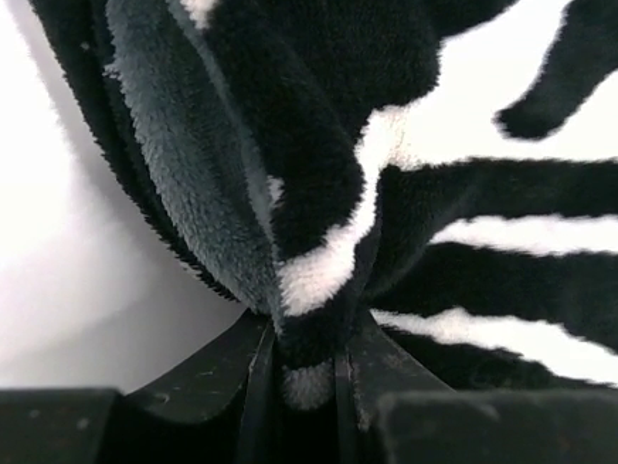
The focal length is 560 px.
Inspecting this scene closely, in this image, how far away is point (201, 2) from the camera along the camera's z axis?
0.344 ft

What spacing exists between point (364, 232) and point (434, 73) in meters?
0.056

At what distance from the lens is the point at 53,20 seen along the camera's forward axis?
11.6 centimetres

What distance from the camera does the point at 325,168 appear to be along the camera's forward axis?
0.105 m

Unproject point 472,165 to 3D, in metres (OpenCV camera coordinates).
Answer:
(0.044, -0.018, 0.146)

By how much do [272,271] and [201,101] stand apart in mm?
36

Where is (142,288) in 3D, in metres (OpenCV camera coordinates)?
(-0.043, 0.015, 0.145)

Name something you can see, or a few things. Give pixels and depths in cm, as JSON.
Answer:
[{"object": "plush fabric", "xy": [318, 266], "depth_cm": 10.2}]

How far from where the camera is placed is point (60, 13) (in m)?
0.116

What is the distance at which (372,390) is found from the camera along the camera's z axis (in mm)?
77

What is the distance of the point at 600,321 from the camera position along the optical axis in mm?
163

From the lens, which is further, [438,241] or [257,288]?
[438,241]

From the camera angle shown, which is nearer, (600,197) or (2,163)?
(2,163)

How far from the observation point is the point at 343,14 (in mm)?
129

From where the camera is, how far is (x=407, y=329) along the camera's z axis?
14.2 centimetres

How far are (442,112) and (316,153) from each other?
2.04 inches

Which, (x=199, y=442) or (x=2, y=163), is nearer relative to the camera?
(x=199, y=442)
